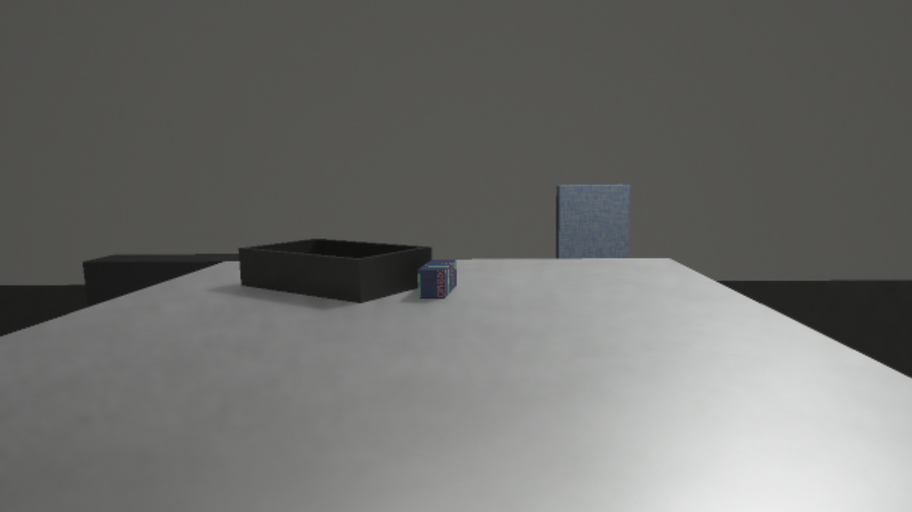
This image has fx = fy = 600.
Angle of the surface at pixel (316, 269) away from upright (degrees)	0
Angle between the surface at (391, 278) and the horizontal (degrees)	90
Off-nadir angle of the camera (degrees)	82
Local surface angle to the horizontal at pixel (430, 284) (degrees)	90
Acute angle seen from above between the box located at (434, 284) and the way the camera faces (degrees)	10
